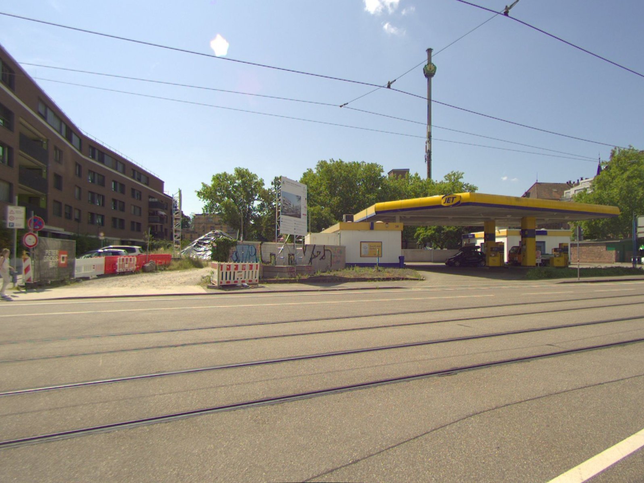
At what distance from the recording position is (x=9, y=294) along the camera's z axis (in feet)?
45.6

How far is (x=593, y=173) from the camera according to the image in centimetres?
6799

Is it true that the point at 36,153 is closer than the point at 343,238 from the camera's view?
No

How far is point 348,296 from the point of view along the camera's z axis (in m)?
13.1

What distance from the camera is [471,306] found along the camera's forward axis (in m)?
10.8

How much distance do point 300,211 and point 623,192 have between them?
6347 centimetres

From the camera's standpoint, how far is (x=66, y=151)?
1902 inches

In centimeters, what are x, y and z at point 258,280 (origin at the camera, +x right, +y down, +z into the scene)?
(-314, 185, 1963)

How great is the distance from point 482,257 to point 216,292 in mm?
29298

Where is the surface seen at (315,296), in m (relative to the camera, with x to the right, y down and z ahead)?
(-0.22, 1.77, 13.22)

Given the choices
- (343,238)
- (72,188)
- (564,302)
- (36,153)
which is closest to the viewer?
(564,302)

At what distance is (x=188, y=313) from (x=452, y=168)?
7507 cm

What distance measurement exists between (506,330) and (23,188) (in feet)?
153

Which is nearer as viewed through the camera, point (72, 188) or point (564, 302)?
point (564, 302)

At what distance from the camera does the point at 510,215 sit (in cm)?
4046

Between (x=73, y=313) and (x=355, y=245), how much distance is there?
24.7 metres

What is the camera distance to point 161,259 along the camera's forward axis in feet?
97.6

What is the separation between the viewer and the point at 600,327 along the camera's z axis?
7995mm

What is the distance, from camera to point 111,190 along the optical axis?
64200mm

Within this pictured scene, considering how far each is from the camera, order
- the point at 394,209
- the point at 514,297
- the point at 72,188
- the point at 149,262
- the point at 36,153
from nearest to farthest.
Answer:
the point at 514,297
the point at 149,262
the point at 394,209
the point at 36,153
the point at 72,188

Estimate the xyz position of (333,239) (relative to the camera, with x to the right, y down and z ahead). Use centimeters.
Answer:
(90, -13, 3214)

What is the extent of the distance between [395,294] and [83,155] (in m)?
56.5
